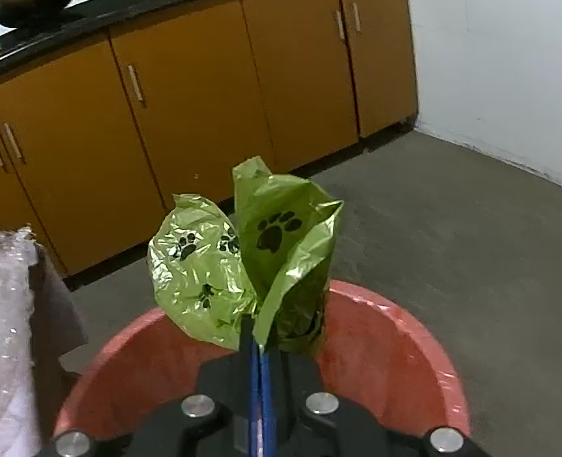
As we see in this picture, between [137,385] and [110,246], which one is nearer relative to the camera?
[137,385]

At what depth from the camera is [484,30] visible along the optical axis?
3.753 feet

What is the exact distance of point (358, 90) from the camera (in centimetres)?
140.3

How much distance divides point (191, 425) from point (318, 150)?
4.618 ft

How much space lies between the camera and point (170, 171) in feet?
3.86

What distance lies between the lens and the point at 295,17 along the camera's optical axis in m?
1.16

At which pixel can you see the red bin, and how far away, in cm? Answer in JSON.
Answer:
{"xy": [448, 393], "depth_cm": 21.2}

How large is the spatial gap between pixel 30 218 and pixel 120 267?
34.5 centimetres

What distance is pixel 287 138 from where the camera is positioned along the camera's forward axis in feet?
4.40

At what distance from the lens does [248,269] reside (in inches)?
4.81

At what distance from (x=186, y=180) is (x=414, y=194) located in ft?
2.42

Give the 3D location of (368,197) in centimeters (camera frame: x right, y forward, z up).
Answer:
(29.0, 131.1, 10.4)

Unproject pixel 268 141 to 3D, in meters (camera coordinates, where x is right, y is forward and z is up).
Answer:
(-0.039, 1.313, 0.289)

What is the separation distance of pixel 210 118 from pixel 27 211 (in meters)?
0.61

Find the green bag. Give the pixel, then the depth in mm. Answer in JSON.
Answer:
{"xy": [253, 259], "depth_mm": 121}

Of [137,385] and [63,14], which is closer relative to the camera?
[137,385]

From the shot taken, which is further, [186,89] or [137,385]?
[186,89]

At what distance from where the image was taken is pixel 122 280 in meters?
1.17

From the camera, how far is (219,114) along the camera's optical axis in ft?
3.87
